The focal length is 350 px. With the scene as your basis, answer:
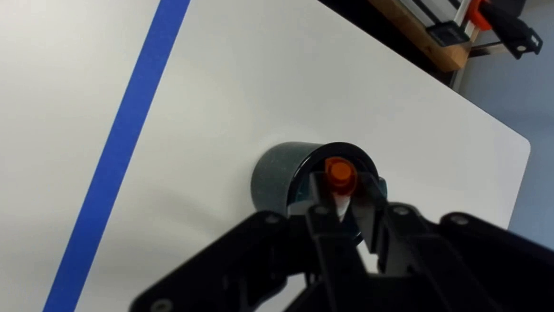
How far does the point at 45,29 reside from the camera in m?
0.277

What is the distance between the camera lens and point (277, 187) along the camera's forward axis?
308mm

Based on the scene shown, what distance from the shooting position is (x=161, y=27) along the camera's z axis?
1.035ft

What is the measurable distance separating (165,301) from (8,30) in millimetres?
288

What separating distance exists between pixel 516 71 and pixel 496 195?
0.576m

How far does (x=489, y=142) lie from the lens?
1.775 feet

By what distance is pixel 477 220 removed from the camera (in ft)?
0.398

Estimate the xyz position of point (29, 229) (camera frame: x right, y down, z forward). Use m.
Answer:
(-0.205, 0.061, 0.287)

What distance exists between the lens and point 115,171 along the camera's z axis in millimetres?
310

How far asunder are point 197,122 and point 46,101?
0.407 ft

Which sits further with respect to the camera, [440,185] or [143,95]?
[440,185]

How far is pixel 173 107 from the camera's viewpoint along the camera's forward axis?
0.328m

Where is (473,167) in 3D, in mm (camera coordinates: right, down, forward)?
(298, 18, 531)

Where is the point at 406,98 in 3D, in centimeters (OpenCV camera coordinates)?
(16.9, -7.5, 45.6)

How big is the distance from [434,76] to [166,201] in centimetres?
38.8

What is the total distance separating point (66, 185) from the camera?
0.968 ft

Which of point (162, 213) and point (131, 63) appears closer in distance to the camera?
point (131, 63)

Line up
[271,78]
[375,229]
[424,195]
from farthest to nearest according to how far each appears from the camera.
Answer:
[424,195] > [271,78] > [375,229]

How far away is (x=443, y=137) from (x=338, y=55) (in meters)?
0.207

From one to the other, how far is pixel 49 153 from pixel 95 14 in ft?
0.397

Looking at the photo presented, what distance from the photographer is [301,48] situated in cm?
38.2

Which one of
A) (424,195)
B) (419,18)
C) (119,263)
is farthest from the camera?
(424,195)
